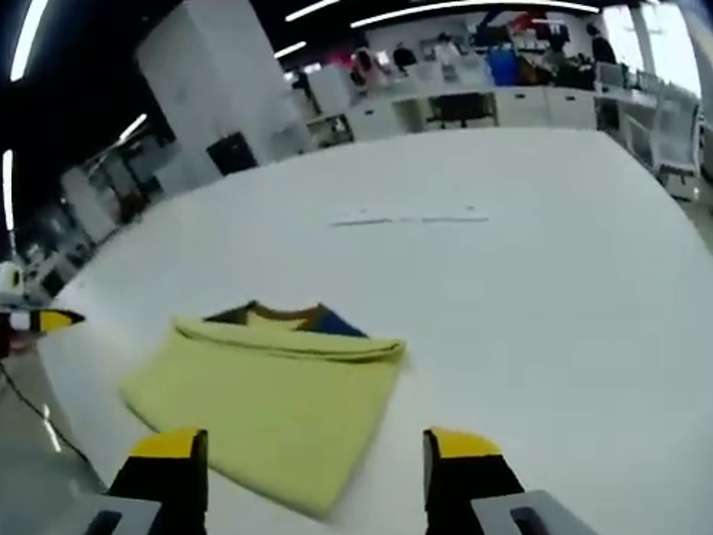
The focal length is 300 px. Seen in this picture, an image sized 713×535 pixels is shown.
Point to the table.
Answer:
(578, 283)

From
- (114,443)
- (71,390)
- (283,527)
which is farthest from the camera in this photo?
(71,390)

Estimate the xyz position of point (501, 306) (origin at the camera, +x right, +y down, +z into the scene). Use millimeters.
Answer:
(161, 38, 307)

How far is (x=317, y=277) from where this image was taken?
447 millimetres

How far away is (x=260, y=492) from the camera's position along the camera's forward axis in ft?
0.666

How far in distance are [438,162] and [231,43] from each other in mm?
2978

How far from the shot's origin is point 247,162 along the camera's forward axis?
8.681 ft

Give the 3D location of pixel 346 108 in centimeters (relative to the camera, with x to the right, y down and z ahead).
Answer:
(-4.4, -132.0, 227.8)

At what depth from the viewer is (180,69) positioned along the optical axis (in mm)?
2281

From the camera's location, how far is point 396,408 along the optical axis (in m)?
0.249

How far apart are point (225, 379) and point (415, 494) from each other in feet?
0.830

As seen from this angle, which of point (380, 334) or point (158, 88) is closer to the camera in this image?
point (380, 334)

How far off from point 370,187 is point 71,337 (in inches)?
37.24

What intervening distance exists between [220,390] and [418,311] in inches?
9.80

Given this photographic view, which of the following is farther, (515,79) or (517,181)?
(515,79)

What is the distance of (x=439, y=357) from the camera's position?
28.0 cm

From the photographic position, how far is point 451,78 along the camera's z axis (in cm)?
192.7

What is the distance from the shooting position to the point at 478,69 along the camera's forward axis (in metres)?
1.804
